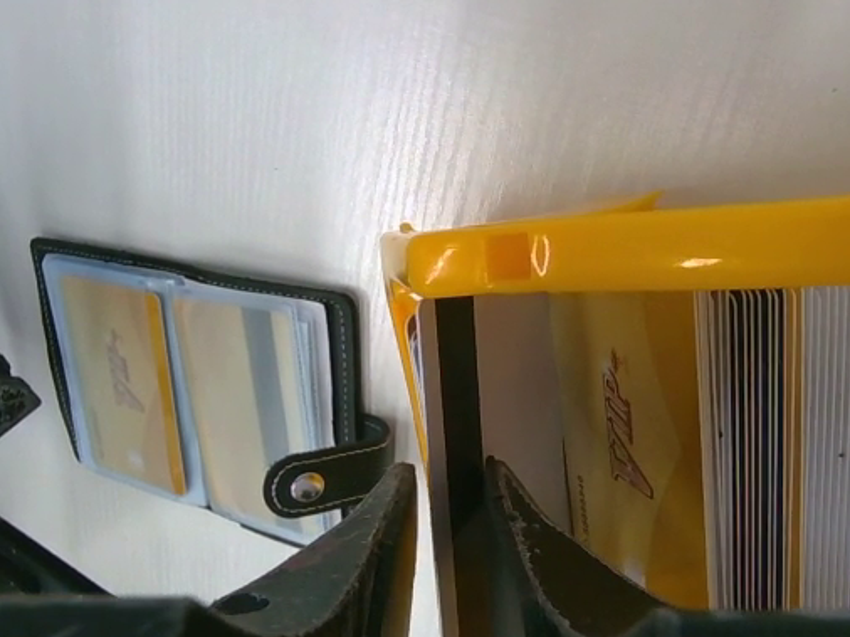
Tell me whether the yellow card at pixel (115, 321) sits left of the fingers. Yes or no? yes
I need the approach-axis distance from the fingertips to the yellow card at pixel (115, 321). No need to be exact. The yellow card at pixel (115, 321): 0.10 m.
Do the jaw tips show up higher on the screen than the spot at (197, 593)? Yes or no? Yes.
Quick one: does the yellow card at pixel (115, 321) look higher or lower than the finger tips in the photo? The yellow card at pixel (115, 321) is higher in the photo.
